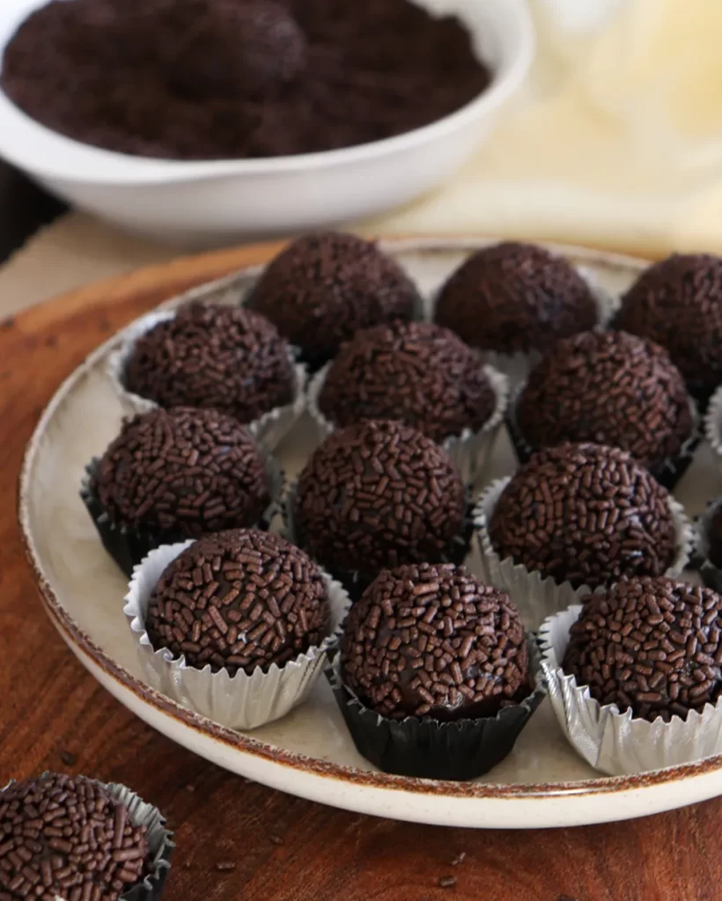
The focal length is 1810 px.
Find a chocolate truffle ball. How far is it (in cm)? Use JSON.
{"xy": [584, 516], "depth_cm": 32.9}
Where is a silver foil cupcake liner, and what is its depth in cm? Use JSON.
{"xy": [223, 685], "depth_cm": 31.0}
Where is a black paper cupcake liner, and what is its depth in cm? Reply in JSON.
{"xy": [435, 736], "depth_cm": 30.2}
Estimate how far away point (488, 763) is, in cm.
31.3
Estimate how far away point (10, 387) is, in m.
0.408
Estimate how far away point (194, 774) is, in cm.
31.9
